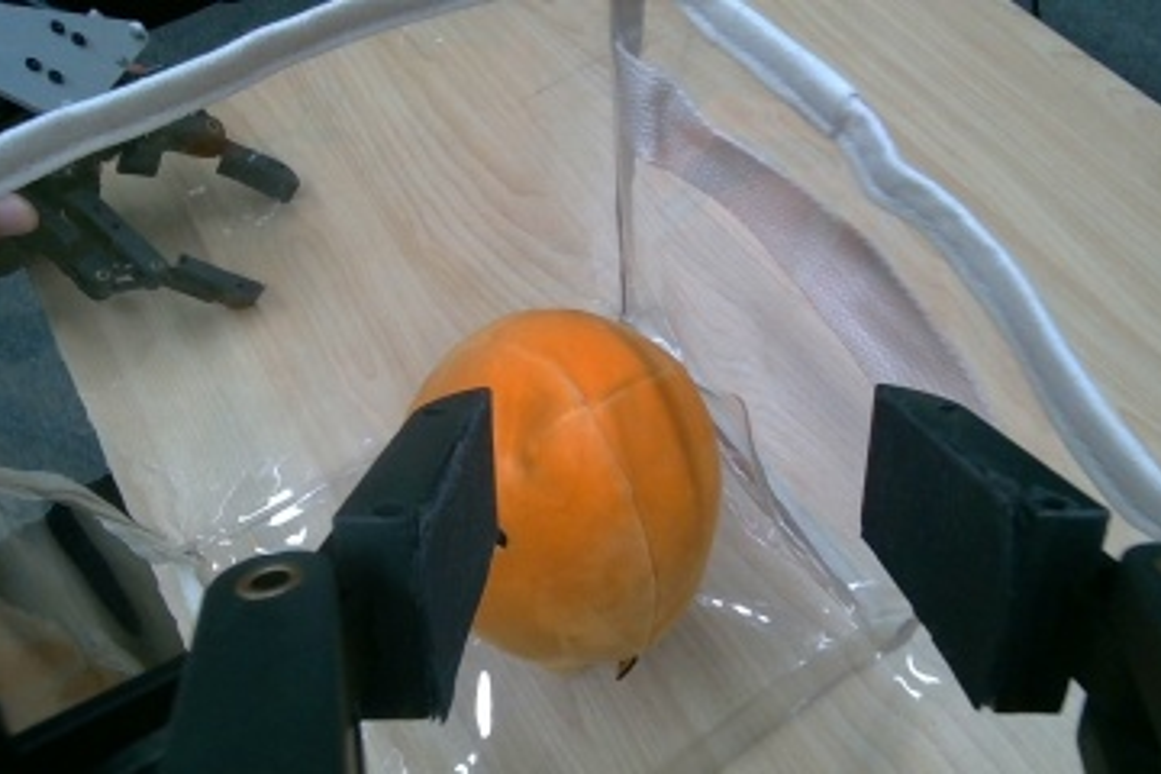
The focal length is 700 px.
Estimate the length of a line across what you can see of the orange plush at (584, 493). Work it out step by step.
Physical size ≈ 11.4 cm
Edge pixels: (534, 309), (630, 658)
Size in pixels = √((630 - 534)² + (658 - 309)²) = 362 px
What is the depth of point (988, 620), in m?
0.075
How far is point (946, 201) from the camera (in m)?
0.136
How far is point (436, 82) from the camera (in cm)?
43.8
